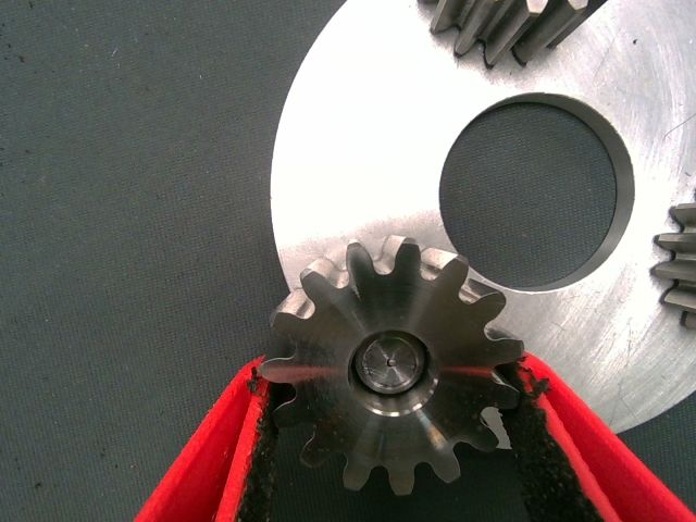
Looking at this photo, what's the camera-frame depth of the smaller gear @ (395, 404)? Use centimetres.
The camera is 8.0 cm from the smaller gear @ (395, 404).
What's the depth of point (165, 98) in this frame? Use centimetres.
Approximately 11.0 cm.
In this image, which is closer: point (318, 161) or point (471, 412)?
Point (471, 412) is closest.
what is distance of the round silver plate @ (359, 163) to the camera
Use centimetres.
10.4 cm from the camera.
